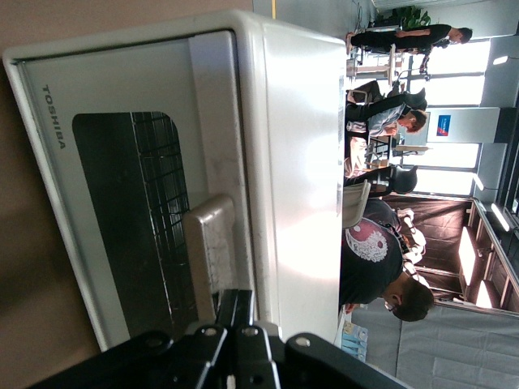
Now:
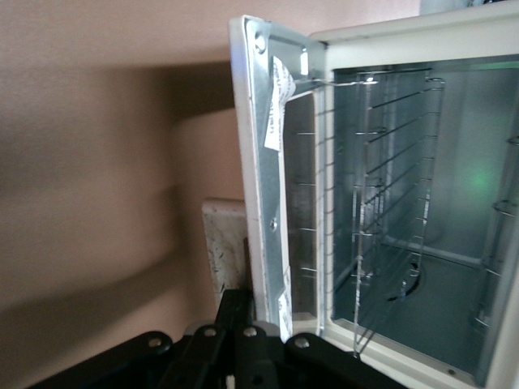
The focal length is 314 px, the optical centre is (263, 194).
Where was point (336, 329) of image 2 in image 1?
hidden
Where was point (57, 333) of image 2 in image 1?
out of view
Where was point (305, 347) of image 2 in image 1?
on the gripper
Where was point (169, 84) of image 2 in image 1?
out of view
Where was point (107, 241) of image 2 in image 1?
out of view
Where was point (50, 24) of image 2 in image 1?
out of view
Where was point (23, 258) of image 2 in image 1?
out of view
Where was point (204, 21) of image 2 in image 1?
out of view
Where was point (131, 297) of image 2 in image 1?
out of view
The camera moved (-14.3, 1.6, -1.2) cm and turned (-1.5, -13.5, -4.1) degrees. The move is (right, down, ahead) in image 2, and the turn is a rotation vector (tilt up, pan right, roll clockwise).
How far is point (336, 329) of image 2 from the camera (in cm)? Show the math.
Same point in image 1: hidden, so can't triangulate
Depth ≈ 33.9 cm
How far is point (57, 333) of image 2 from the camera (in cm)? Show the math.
Same point in image 1: out of view, so can't triangulate
Depth ≈ 16.3 cm
